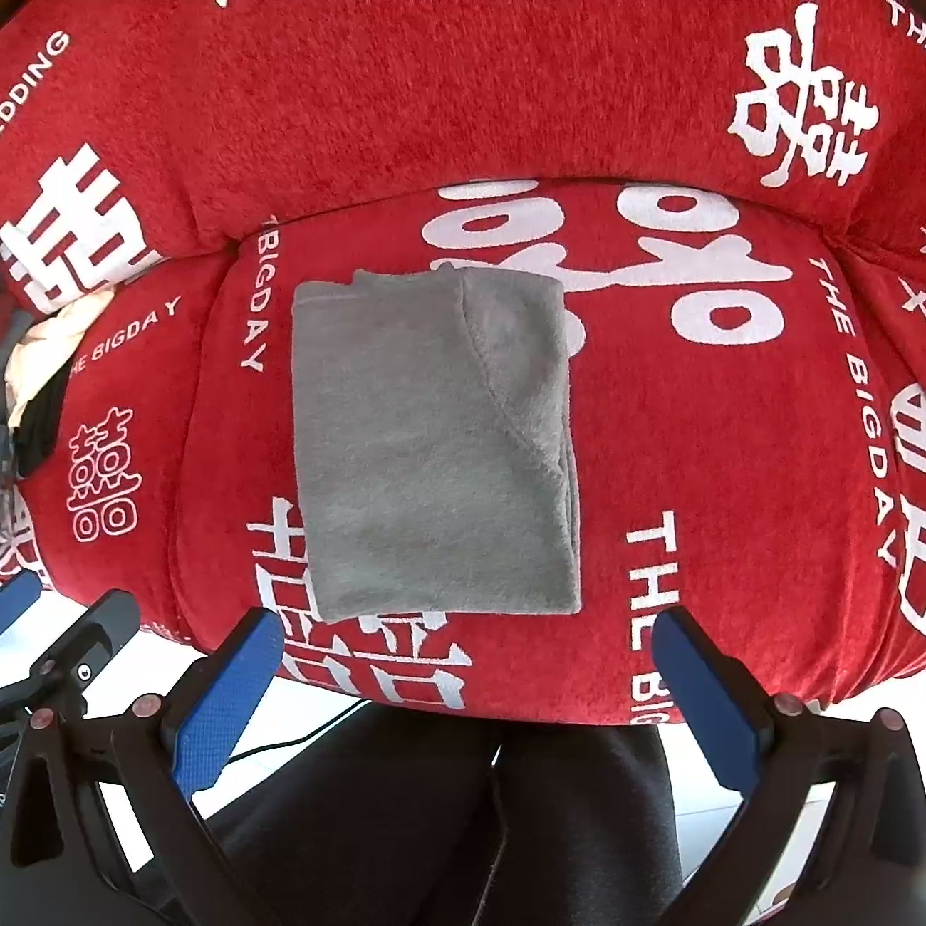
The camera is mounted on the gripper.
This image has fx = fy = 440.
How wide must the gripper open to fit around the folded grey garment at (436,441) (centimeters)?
20.8 centimeters
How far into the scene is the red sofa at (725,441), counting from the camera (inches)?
12.3 inches
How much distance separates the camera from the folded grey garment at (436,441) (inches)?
11.9 inches
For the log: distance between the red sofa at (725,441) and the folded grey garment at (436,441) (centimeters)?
23.1 centimeters
